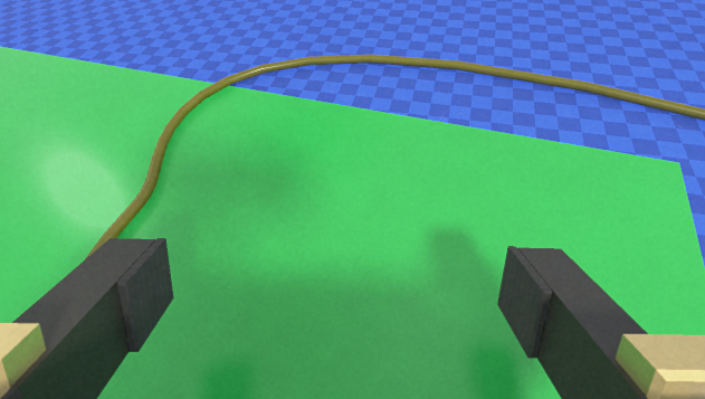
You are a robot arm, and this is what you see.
* **the point at x=105, y=161 camera depth (millimetres):** 179
* **the point at x=638, y=222 to the point at x=279, y=159 straight line (millimetres):** 138
* **the point at x=40, y=178 z distance from camera (millimetres):** 175
* **range to the point at x=279, y=159 (millimetres):** 173
* **the point at x=280, y=363 camera range (millimetres):** 120
* **depth reading for the point at x=316, y=309 (millimetres):** 129
* **the point at x=586, y=217 distance from lens (millimetres):** 144
* **camera depth of the point at x=638, y=222 (millimetres):** 142
